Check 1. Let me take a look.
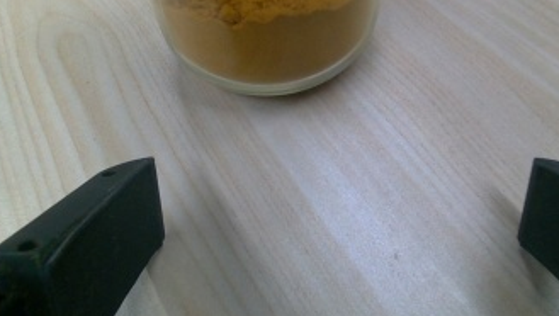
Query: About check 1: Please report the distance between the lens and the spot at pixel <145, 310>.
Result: 0.107 m.
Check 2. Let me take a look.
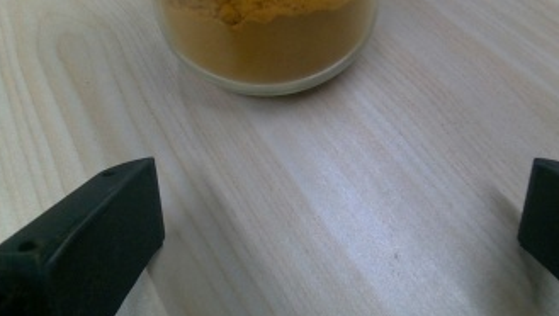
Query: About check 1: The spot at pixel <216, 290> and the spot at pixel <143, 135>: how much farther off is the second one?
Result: 0.029 m.
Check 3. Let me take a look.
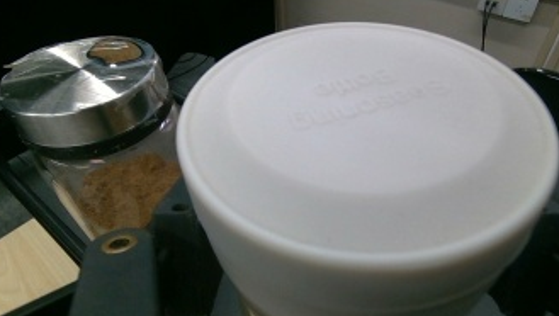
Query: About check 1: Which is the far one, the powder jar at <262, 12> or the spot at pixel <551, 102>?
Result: The spot at pixel <551, 102>.
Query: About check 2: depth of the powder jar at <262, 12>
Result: 0.119 m.
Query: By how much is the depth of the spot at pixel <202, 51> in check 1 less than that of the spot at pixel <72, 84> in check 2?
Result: 0.025 m.
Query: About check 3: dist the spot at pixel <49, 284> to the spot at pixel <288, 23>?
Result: 1.434 m.
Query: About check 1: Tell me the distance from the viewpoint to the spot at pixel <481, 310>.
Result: 0.112 m.
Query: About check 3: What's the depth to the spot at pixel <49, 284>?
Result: 0.516 m.
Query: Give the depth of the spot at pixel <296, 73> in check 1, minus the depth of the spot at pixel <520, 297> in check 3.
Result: 0.066 m.
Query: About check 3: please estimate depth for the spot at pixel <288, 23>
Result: 1.667 m.
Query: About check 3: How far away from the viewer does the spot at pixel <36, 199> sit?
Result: 0.214 m.
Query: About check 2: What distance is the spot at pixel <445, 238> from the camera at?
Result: 0.123 m.
